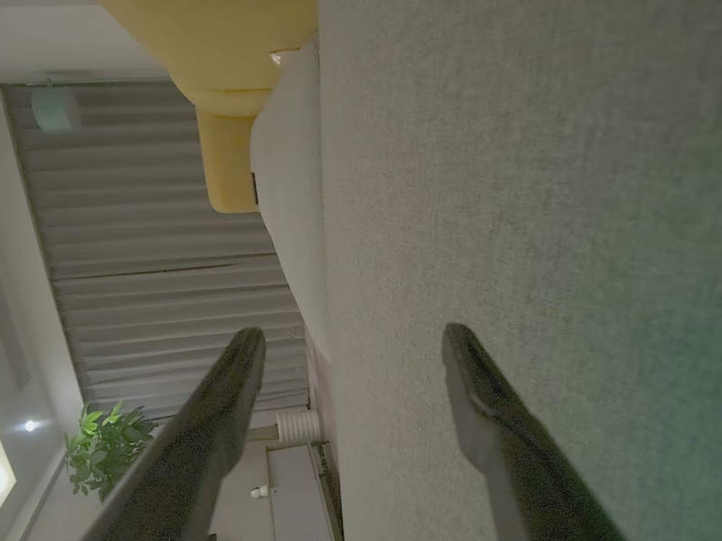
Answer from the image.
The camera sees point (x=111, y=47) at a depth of 2.25 meters.
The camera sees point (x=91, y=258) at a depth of 3.59 meters.
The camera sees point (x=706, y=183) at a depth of 0.08 meters.
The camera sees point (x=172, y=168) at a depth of 3.59 meters.
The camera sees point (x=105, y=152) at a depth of 3.44 meters.
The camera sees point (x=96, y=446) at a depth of 3.10 meters.
